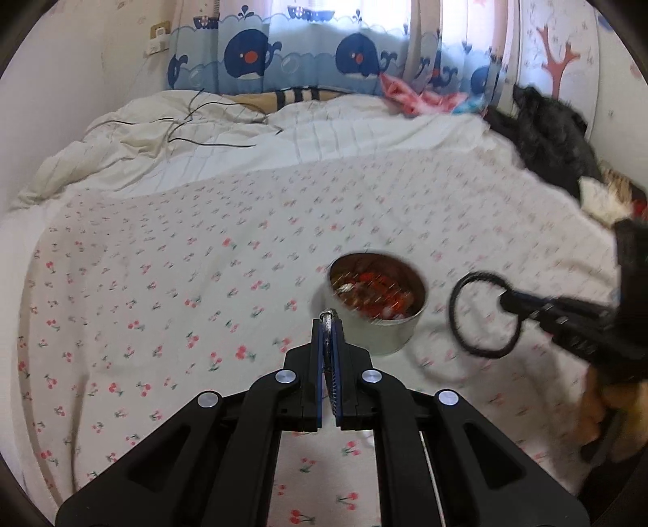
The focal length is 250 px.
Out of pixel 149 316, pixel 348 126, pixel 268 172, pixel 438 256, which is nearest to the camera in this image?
pixel 149 316

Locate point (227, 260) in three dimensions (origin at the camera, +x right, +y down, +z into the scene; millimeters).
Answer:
(-118, -6, 297)

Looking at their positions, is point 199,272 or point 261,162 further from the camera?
point 261,162

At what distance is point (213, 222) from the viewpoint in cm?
35.1

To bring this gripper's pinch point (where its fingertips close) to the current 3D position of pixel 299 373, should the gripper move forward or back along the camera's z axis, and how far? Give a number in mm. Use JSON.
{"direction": "back", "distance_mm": 47}

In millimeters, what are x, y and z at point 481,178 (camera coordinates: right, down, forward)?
(385, -209, 491)

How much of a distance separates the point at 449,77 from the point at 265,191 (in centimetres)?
123.8

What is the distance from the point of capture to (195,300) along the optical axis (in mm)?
249

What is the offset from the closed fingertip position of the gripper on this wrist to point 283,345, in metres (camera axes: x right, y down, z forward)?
(-0.036, 0.041, 0.094)

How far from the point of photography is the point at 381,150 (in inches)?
24.71

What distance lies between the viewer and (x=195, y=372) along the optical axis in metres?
0.20

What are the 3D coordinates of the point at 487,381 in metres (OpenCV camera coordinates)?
(0.165, 0.117, 0.190)

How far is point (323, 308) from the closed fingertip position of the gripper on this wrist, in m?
0.13

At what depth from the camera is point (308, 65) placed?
802mm

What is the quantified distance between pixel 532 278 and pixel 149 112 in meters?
1.06

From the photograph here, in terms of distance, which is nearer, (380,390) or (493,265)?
(380,390)

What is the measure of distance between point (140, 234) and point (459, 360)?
471 mm

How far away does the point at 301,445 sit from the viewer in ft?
0.52

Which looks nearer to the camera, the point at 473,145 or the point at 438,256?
the point at 438,256

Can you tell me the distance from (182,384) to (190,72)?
3.536 feet

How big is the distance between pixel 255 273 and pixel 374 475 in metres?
0.24

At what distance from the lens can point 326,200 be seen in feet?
1.38

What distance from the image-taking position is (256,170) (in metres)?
0.51

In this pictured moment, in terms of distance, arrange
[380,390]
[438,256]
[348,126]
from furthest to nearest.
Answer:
[348,126], [438,256], [380,390]

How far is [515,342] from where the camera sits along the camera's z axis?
16.3 cm

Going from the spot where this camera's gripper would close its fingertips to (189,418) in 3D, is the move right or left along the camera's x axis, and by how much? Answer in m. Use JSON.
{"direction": "left", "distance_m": 0.038}

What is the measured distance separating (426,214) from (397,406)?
380 millimetres
